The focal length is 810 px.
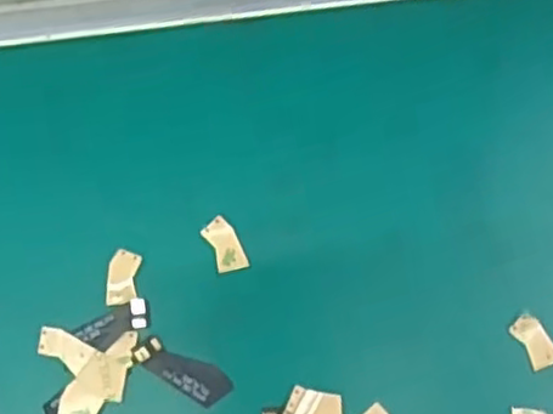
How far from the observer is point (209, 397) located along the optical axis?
0.288 metres

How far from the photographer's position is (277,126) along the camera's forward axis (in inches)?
12.62

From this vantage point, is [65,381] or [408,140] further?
[408,140]

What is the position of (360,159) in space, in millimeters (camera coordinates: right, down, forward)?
(33, -18, 321)

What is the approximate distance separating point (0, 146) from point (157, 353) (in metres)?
0.100

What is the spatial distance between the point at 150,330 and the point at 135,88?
96 millimetres

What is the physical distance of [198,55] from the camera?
323mm

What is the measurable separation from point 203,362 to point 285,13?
0.471ft

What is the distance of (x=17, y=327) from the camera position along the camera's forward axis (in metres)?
0.290

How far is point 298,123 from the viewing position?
0.322 metres

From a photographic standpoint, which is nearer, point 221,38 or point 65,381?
point 65,381

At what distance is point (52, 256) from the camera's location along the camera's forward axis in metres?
0.296

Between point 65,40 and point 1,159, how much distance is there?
0.184 feet

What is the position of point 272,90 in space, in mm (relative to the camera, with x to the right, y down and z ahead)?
(-2, -46, 323)

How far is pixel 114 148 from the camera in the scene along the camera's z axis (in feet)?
1.020

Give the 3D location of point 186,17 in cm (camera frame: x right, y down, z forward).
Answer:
(-3.6, -7.6, 32.8)

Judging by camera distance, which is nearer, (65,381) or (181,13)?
(65,381)

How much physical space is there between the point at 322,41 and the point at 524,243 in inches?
4.39

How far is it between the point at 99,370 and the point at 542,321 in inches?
6.41

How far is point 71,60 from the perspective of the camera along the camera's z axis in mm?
319

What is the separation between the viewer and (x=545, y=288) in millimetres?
306
